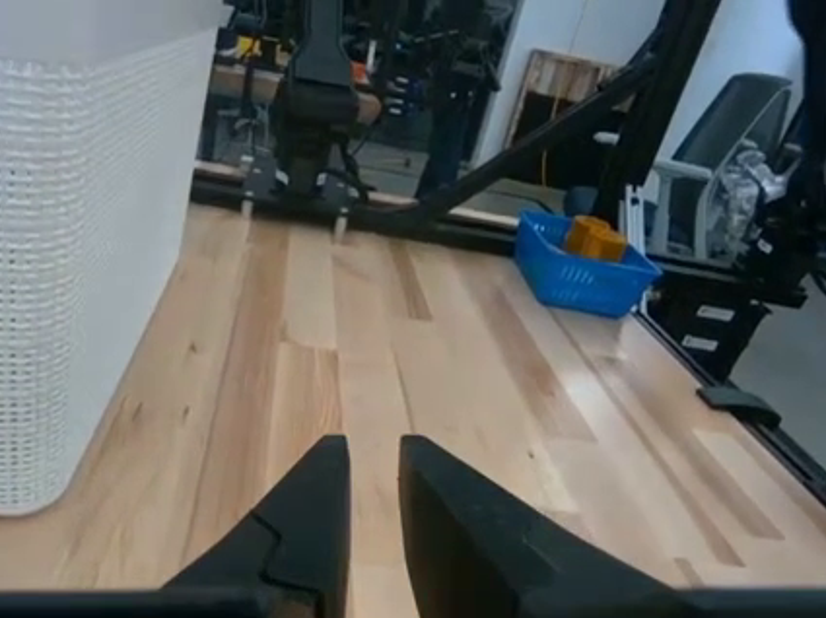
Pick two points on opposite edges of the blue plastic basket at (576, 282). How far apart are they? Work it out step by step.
Physical size ≈ 14.7 cm
Opposite edges: (517, 242), (638, 299)
Apparent size = √((638 - 517)² + (299 - 242)²) = 134 px
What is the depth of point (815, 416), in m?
2.414
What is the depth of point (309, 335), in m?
0.493
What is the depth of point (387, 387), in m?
0.445
